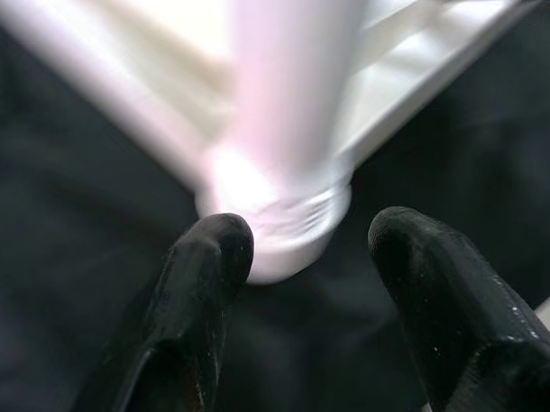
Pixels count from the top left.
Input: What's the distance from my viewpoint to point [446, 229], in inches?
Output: 3.0 inches
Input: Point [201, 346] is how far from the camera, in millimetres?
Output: 63 millimetres
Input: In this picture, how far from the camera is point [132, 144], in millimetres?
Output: 181 millimetres
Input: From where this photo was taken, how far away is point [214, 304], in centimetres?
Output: 6.9 centimetres
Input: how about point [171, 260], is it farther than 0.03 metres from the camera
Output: Yes
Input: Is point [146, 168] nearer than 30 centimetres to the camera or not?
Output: Yes
